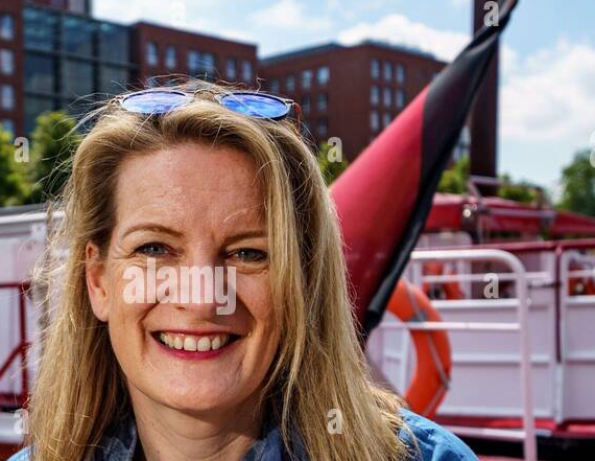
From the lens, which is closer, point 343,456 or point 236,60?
point 343,456

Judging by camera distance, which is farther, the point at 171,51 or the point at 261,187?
the point at 171,51

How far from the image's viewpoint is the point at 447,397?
29.5 ft

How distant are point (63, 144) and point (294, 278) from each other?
834mm

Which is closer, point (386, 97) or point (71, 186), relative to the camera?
point (71, 186)

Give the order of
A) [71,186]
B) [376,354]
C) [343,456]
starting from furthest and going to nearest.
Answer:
[376,354], [71,186], [343,456]

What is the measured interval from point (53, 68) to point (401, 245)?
229ft

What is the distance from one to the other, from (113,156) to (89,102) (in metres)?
0.54

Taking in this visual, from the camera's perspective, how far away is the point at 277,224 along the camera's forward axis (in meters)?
1.36

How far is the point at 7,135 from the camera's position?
157ft

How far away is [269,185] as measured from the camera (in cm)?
139

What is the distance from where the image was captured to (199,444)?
1.44m

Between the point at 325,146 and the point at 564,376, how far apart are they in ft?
22.4

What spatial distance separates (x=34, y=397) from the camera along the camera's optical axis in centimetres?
160

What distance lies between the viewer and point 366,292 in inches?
177

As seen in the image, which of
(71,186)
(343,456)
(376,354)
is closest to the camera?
(343,456)

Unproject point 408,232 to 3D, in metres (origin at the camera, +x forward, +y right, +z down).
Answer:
(4.63, 0.52, 0.02)

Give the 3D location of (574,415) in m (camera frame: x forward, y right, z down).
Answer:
(8.29, 2.34, 1.58)

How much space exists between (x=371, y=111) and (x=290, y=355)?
261 ft

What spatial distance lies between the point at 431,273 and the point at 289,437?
10.7 meters

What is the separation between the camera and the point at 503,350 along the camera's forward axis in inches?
343

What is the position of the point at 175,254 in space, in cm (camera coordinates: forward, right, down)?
(140, -18, 3)

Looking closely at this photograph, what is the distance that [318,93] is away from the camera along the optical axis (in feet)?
265
